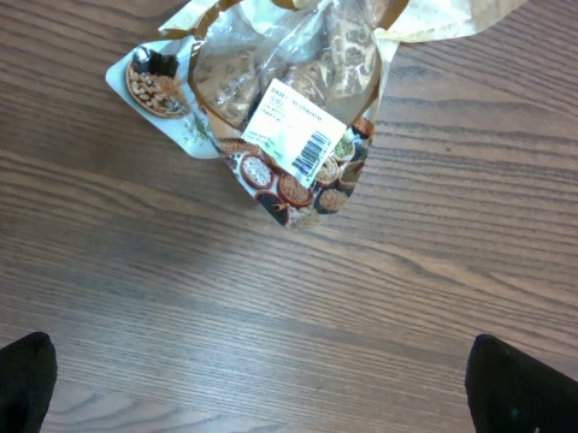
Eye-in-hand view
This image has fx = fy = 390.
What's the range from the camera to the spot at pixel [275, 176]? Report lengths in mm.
approximately 219 millimeters
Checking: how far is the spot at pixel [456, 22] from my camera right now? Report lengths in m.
approximately 0.225 meters
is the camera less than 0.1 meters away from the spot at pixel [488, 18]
no
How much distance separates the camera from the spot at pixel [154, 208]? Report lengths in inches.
approximately 9.9 inches
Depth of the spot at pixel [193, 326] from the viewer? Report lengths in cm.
approximately 27.9 centimeters
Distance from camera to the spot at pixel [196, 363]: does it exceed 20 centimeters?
yes
